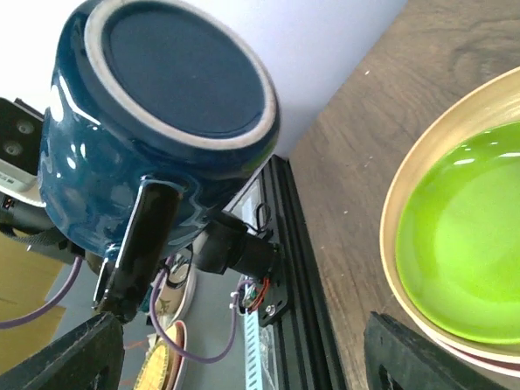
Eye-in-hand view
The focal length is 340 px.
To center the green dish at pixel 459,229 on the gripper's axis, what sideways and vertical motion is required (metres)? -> 0.165 metres to the right; 0.052 metres down
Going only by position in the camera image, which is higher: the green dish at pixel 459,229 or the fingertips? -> The green dish at pixel 459,229
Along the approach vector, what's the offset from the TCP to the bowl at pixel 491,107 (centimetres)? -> About 19.7 centimetres
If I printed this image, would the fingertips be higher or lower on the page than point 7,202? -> Lower
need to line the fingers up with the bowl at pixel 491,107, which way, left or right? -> Right
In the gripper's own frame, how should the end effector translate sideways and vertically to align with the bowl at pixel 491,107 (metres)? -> 0.189 metres to the right; 0.033 metres up
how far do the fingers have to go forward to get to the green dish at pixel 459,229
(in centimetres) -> About 15.8 centimetres
